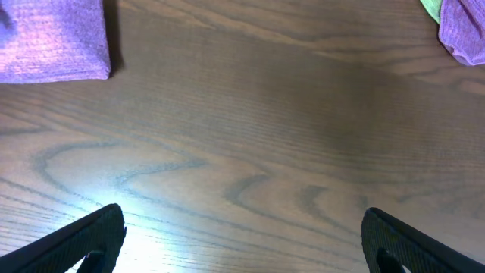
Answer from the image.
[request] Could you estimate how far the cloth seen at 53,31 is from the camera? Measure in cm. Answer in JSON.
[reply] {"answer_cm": 27.0}
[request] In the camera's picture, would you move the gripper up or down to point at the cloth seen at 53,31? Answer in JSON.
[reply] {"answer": "up"}
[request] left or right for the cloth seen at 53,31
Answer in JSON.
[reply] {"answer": "left"}
